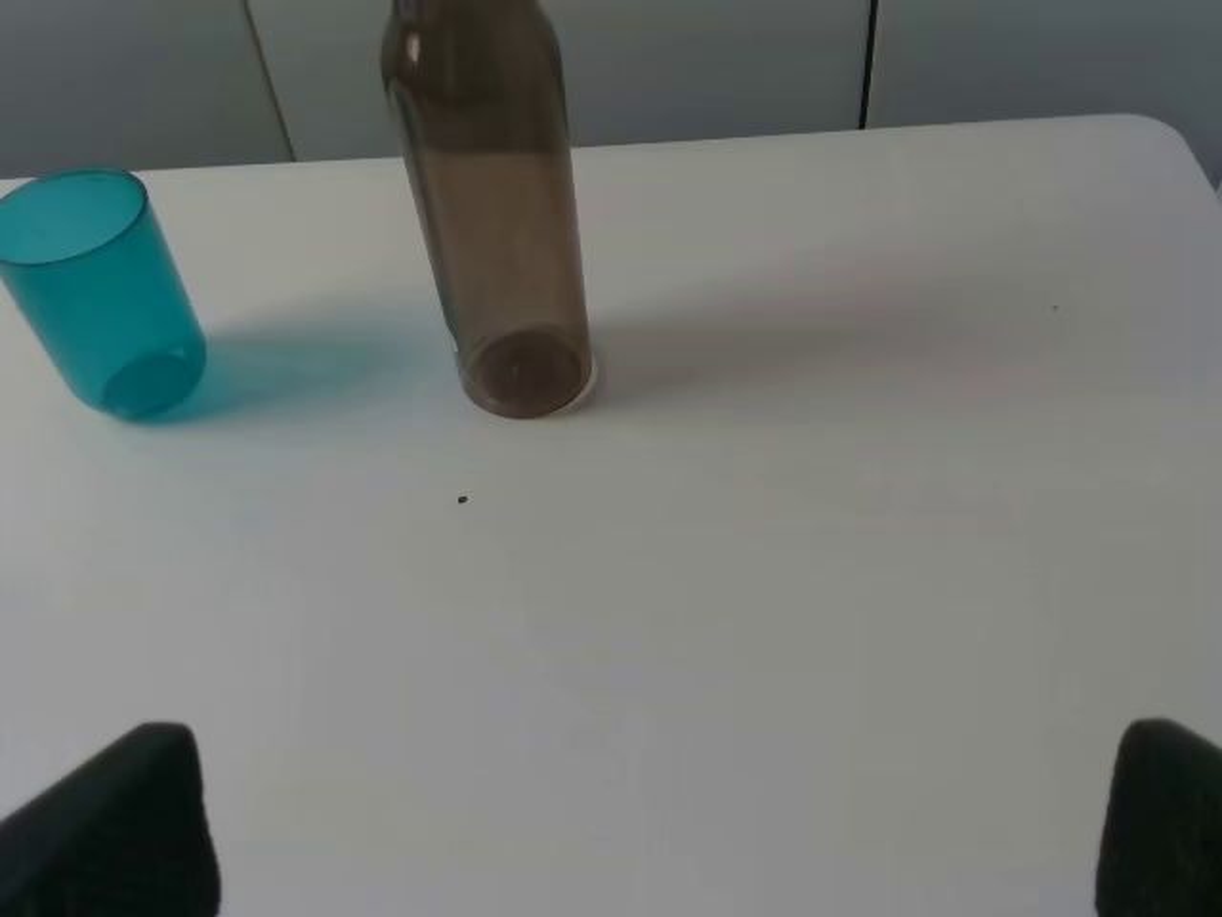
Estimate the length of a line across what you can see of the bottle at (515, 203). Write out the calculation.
Real span ~ 6.1 cm
Edge pixels: (418, 213), (574, 197)
Span in the image = sqrt((574 - 418)**2 + (213 - 197)**2) = 157 px
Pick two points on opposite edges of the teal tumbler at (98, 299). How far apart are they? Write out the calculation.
Real span ~ 11.3 cm
Edge pixels: (51, 176), (144, 416)
Span in the image = sqrt((144 - 51)**2 + (416 - 176)**2) = 257 px
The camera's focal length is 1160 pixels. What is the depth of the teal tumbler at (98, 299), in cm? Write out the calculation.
Depth = focal length * real span / span in the image = 1160 * 11.3 / 257 = 51.0 cm
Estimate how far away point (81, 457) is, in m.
0.525
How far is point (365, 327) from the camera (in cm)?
57.7
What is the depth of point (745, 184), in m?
0.640
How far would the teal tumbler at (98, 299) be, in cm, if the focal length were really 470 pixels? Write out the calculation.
Depth = focal length * real span / span in the image = 470 * 11.3 / 257 = 20.7 cm
